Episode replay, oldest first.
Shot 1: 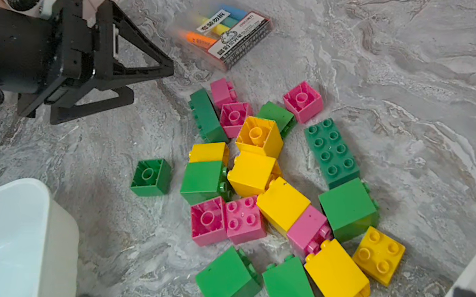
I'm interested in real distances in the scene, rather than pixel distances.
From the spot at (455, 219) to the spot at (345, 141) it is 11.8 cm.
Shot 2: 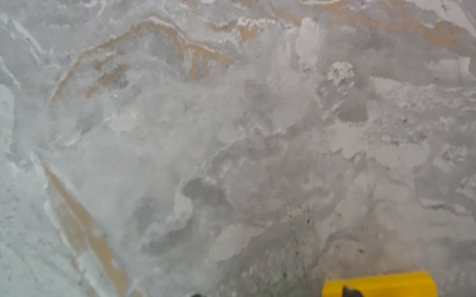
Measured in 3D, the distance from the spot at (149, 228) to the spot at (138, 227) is 0.3 cm.
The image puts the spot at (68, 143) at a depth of 13.2 cm.
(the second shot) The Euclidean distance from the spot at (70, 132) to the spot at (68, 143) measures 0.3 cm.
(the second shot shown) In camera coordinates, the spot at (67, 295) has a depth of 12.9 cm.
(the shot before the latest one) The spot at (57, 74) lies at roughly 26.1 cm from the camera.
